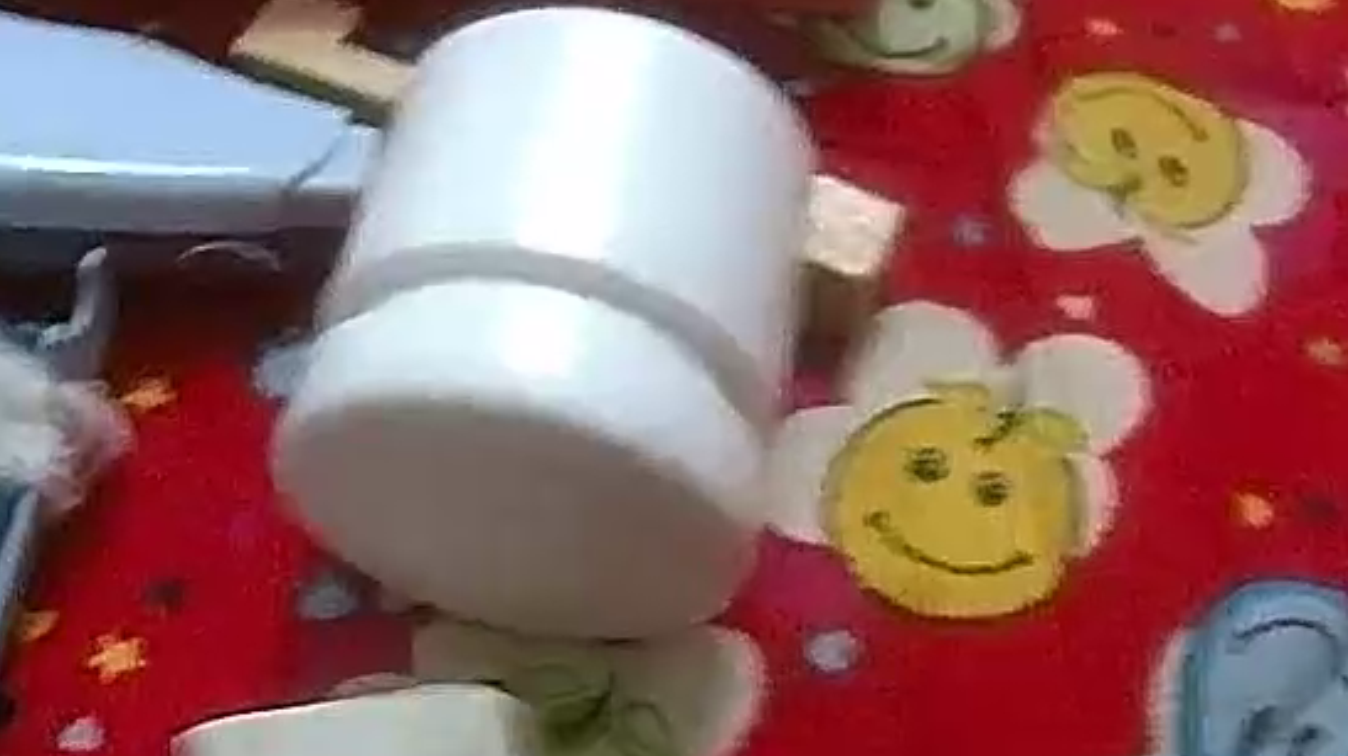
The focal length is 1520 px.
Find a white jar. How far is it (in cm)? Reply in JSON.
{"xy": [550, 358], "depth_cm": 11.3}
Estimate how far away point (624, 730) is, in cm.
13.5
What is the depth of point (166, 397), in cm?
15.4
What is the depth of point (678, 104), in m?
0.123
